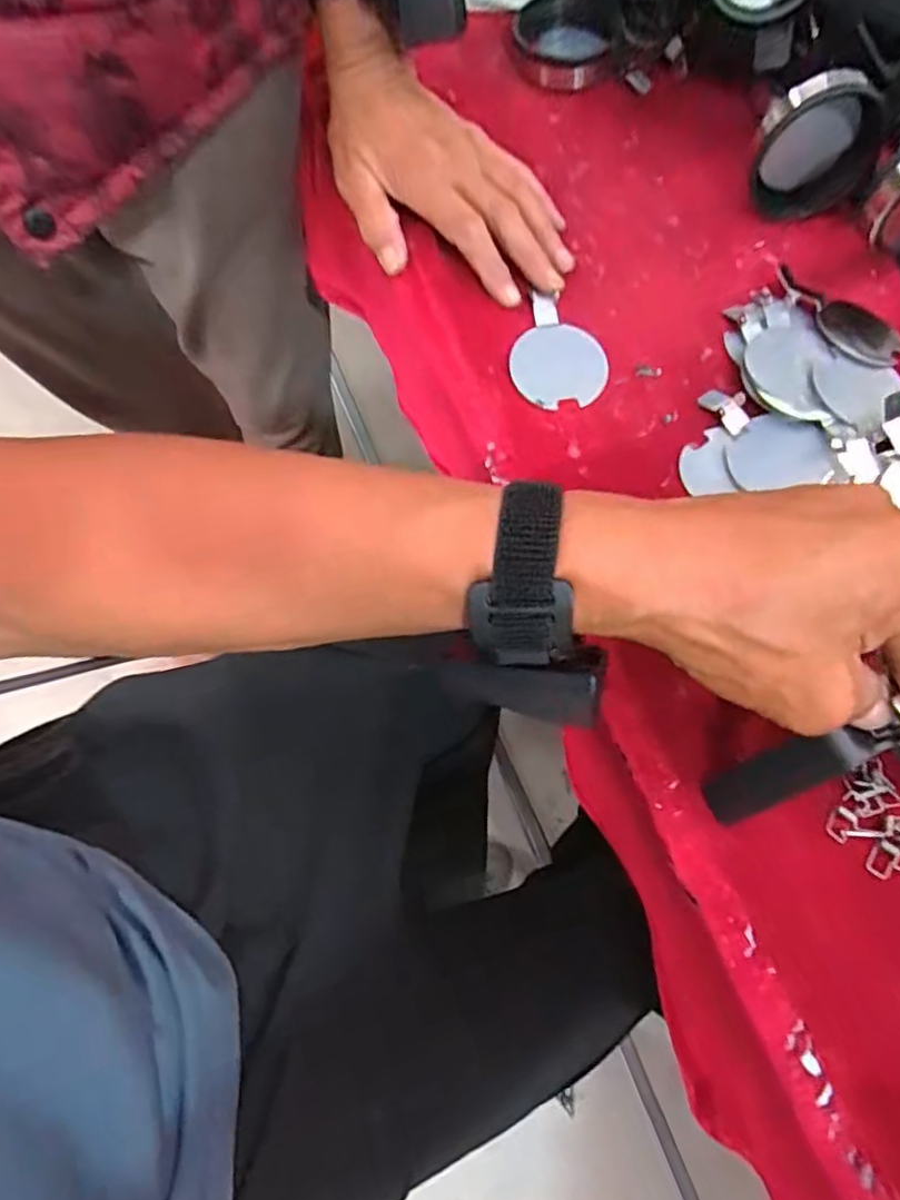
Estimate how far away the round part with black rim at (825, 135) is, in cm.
37.7
